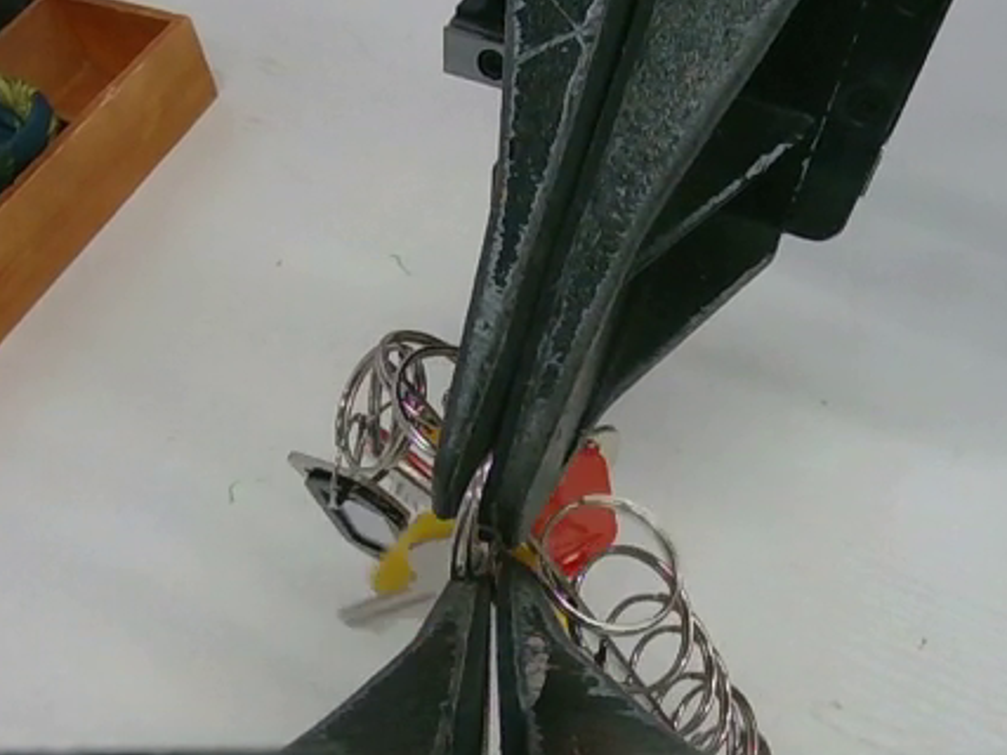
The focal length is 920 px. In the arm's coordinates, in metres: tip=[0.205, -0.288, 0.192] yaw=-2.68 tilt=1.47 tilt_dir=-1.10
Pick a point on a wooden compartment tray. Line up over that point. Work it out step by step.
Wooden compartment tray: at (20, 232)
Where the gripper would land: (492, 584)
Error right in the picture ≈ -0.227 m
Error up in the picture ≈ 0.248 m
Picture right, in the arm's axes = (cos(yaw), sin(yaw)) = (cos(-2.68), sin(-2.68)) = (-0.895, -0.445)
Picture up, in the arm's axes = (-sin(yaw), cos(yaw)) = (0.445, -0.895)
Move = error right * picture right + error up * picture up = -0.227 * (-0.895, -0.445) + 0.248 * (0.445, -0.895) = (0.314, -0.121) m
Goal = tip + move = (0.205, -0.288) + (0.314, -0.121) = (0.519, -0.409) m
Length of the move = sqrt(0.314^2 + (-0.121)^2) = 0.337 m
Lined up already (within 0.02 m)? 0.337 >= 0.02, so no
